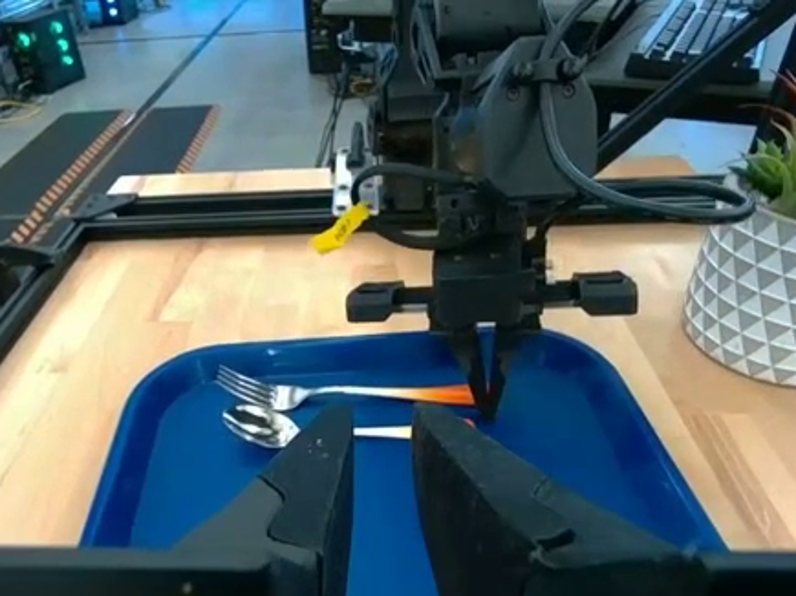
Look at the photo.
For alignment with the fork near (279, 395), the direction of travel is left.
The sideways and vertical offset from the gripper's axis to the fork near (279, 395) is 0.05 metres to the left and 0.14 metres down.
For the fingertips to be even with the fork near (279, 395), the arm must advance 0.30 metres.
